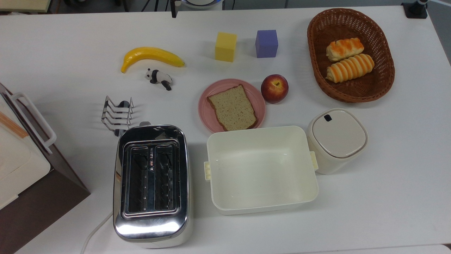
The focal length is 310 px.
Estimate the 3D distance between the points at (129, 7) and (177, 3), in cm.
10.3
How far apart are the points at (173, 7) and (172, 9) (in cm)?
0.5
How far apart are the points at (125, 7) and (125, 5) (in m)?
0.007
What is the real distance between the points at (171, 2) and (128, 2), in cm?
9.1
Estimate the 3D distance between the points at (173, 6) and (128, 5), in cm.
9.3
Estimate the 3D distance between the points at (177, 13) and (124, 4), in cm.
10.1
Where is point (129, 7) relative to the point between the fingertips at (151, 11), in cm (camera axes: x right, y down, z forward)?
-4.2, -0.6, -0.1
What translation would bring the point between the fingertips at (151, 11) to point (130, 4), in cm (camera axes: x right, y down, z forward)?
-4.1, -1.3, -0.1
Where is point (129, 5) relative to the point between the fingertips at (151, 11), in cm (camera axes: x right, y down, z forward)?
-4.2, -1.0, -0.3
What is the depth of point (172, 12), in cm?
59.6
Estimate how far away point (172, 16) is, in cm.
60.3
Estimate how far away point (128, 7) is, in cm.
60.4
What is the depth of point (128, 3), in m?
0.604
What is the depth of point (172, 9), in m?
0.589
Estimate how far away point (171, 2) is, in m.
0.578
